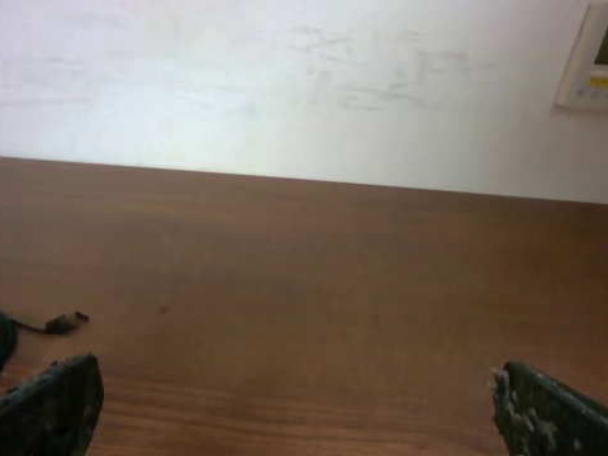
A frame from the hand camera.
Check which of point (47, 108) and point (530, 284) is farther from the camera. point (47, 108)
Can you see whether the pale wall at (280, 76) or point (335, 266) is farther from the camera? the pale wall at (280, 76)
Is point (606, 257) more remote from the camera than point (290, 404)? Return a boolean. true
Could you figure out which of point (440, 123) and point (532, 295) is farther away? point (440, 123)
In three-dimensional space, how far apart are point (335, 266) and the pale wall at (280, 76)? about 11.1 in
